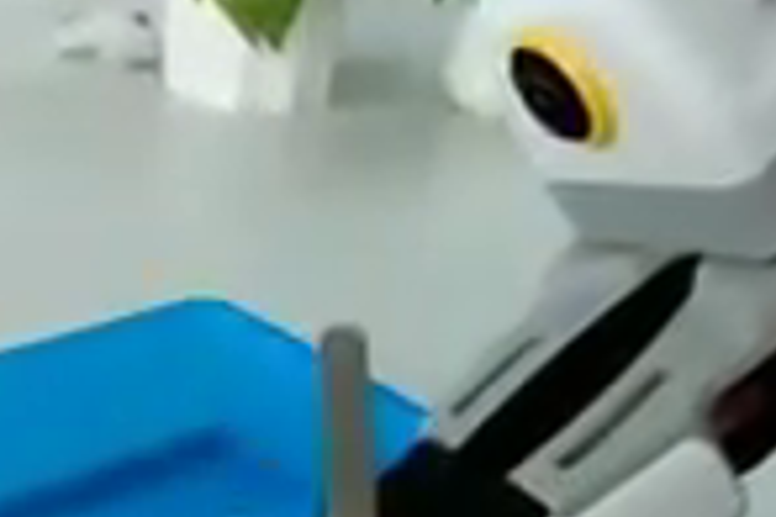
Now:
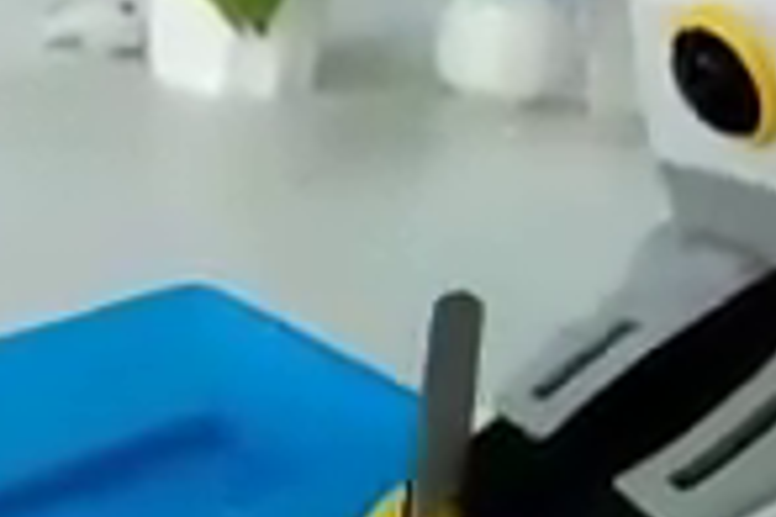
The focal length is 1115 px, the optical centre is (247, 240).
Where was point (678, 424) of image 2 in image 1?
moved
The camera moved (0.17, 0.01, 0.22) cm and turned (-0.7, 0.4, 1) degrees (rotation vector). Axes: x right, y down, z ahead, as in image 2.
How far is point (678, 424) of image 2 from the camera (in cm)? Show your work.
Same point in image 1: it moved, so can't triangulate
Depth by eye ≈ 20.8 cm
